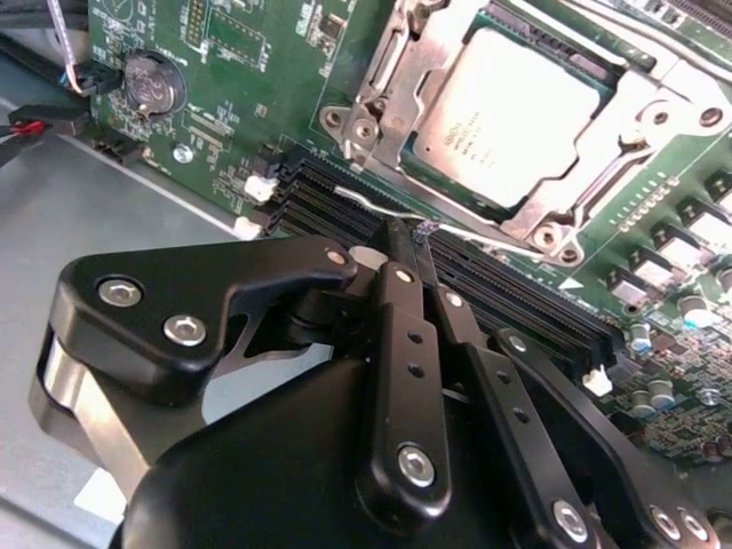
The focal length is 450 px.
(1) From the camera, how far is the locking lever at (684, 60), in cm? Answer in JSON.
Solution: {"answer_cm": 11.3}
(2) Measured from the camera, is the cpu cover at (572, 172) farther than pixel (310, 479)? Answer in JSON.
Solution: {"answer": true}
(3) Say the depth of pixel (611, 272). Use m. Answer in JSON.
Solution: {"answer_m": 0.156}
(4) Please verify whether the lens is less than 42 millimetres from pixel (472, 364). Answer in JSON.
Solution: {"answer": false}
